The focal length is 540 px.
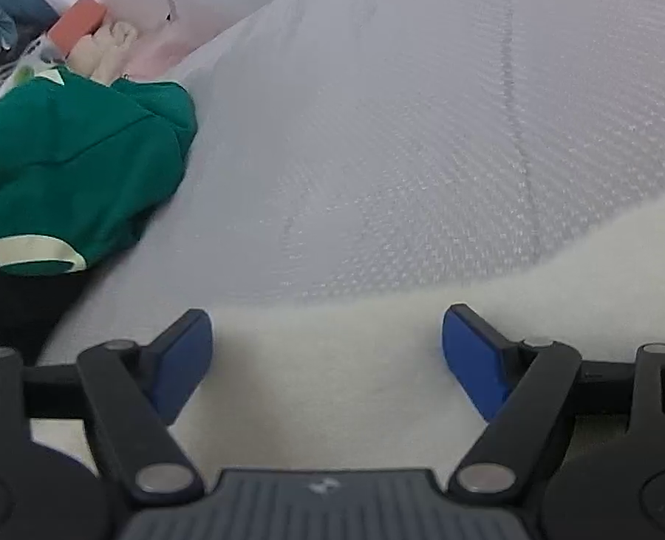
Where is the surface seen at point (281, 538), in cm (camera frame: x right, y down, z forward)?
(-0.5, 2.9, 5.2)

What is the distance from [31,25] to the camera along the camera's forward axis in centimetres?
164.1

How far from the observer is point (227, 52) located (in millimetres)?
671

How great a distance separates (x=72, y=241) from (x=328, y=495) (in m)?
0.516

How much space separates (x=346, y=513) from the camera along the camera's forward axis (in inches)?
2.21

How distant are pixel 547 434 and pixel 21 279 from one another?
54.3 cm

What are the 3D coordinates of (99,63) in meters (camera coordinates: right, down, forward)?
(-0.761, -0.650, 1.541)

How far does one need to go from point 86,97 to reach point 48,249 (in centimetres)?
20.6

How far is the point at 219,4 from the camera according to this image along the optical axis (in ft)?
5.745

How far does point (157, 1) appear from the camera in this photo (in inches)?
69.87

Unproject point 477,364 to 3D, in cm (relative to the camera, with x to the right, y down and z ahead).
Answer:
(3.1, 2.1, 11.4)

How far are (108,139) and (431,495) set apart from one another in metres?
0.573

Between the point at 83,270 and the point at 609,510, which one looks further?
the point at 83,270

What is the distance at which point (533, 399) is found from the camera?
3.13 inches

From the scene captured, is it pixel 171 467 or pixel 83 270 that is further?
pixel 83 270

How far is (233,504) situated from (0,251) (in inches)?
20.21

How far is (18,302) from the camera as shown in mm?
487

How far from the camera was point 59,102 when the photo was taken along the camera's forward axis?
0.549 meters

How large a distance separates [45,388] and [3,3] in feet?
6.449

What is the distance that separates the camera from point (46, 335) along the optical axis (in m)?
0.508

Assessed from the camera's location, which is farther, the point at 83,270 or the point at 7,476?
the point at 83,270
